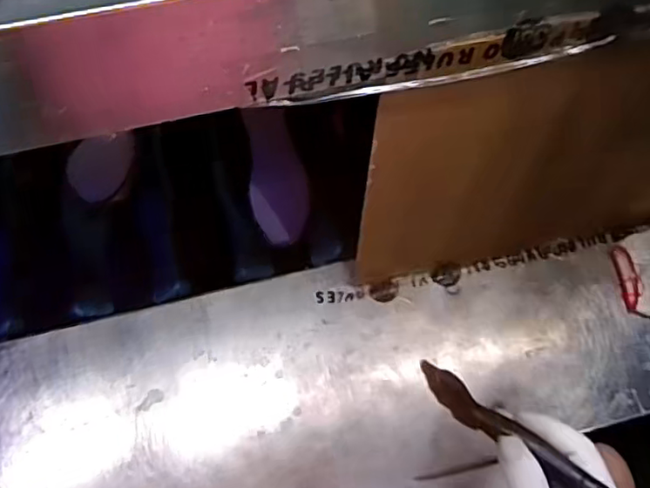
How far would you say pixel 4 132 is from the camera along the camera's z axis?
0.75 m

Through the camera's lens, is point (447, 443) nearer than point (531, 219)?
Yes

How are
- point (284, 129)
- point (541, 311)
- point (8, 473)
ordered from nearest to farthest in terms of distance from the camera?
point (8, 473)
point (541, 311)
point (284, 129)

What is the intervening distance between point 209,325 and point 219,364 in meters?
0.04

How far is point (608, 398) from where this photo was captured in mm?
632

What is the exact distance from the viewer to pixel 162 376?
62.4 cm

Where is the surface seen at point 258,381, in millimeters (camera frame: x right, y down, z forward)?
(-69, 141, 627)

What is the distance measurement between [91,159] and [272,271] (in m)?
0.25

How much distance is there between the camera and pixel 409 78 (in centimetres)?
39.3

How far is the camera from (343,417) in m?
0.61

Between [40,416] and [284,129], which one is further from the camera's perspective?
[284,129]

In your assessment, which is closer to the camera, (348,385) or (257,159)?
(348,385)

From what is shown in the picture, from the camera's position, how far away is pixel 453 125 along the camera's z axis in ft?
2.20

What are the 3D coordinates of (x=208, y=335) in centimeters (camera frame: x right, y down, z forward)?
(-12.4, 9.6, 64.2)

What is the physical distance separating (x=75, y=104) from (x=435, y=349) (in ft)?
1.67

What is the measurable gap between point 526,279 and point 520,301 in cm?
2.8

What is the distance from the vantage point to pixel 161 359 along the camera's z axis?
24.81 inches

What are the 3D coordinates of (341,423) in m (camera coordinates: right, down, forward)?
(0.017, 0.179, 0.614)

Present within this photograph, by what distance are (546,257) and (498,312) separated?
0.09 m

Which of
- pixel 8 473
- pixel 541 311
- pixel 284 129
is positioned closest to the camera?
pixel 8 473

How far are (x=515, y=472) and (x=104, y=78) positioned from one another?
0.58 meters

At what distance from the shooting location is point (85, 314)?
688 millimetres

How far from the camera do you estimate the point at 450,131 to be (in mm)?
674
